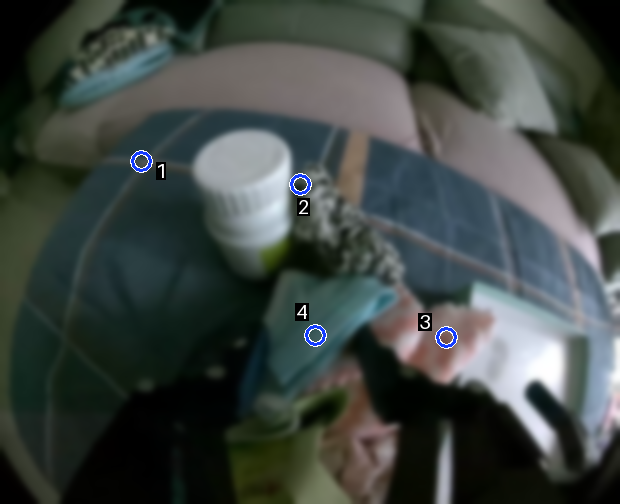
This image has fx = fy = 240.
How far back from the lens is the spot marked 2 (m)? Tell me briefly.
Maybe 0.120 meters.
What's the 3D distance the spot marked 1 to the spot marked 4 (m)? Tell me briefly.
0.282 meters or so.
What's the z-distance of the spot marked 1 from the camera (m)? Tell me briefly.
0.215 meters.
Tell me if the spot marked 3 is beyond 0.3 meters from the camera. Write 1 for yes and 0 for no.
0
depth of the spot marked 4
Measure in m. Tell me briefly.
Depth: 0.104 meters.
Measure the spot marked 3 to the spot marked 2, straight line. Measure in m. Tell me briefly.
About 0.123 meters, straight-line.
